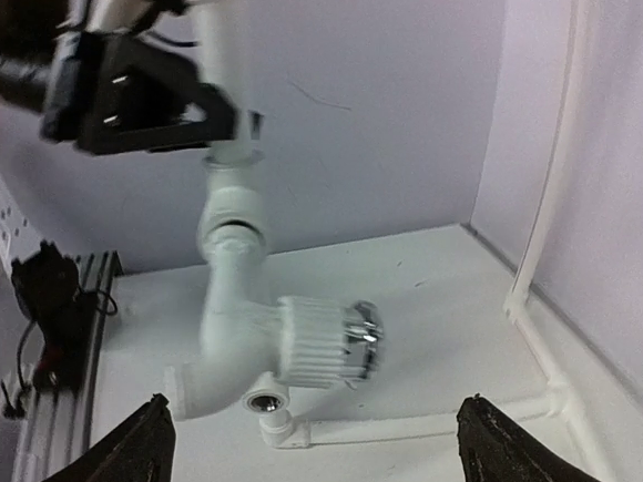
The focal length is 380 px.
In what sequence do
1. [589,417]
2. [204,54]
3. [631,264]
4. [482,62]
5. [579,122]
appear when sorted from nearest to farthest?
[204,54]
[589,417]
[631,264]
[579,122]
[482,62]

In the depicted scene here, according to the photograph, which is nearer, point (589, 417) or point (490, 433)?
point (490, 433)

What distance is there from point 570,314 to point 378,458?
42.9cm

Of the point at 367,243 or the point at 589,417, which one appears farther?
the point at 367,243

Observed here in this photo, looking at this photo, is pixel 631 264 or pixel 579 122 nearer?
pixel 631 264

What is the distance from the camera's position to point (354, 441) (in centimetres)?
39.0

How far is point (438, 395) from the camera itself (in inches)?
17.27

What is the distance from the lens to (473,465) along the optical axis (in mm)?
87

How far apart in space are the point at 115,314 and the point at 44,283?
0.561 feet

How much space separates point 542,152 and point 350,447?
0.56m

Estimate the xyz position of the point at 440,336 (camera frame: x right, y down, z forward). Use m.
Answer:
(0.172, 0.138, 0.523)

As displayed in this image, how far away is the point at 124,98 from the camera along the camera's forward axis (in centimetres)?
16.8

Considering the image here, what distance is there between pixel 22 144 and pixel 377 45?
610 mm

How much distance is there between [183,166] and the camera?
58.8 cm

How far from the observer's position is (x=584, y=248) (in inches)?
20.56

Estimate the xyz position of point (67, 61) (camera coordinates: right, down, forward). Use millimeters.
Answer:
(-133, -94, 154)

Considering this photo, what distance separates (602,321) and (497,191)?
0.34m

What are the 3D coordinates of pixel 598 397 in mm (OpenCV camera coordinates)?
(386, 219, 407)

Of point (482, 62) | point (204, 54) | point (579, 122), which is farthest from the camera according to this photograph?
point (482, 62)

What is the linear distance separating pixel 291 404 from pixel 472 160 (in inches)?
23.25

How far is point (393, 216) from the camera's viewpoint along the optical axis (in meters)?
0.75

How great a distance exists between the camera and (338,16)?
528mm

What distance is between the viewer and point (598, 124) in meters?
0.46
